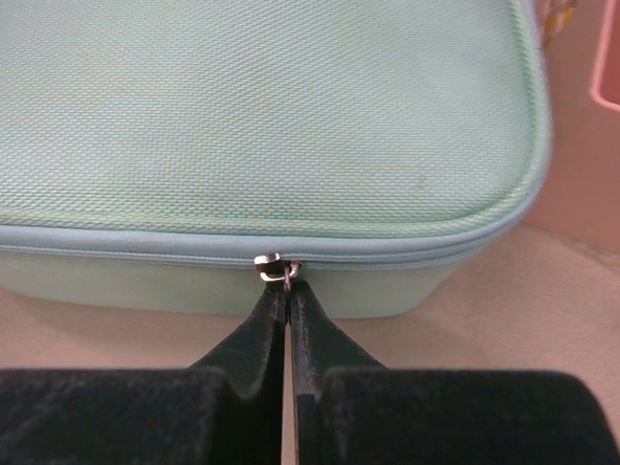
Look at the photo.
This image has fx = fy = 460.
What's the depth of point (335, 68) in this frame in cm?
=> 13.9 centimetres.
Between point (333, 173) and point (422, 144), what's the distance in cm?
=> 2.8 centimetres.
From where this photo was taken, how far away is point (438, 270) in cm?
=> 14.8 centimetres.
